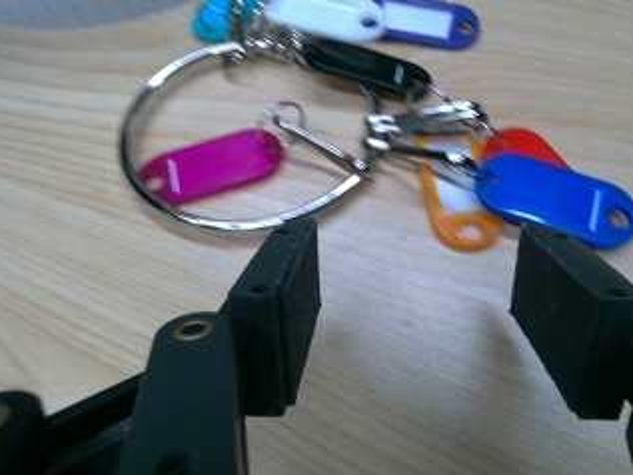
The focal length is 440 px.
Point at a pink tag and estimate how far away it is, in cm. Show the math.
Position in the image: (194, 172)
Endpoints: (147, 185), (280, 147)
Apparent size = sqrt((280 - 147)^2 + (185 - 147)^2) = 138 px
True size ≈ 4.4 cm
Depth = focal length * true size / apparent size = 440 * 4.4 / 138 = 14.0 cm
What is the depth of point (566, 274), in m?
0.076
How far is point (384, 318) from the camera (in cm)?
11.7
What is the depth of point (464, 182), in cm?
13.4
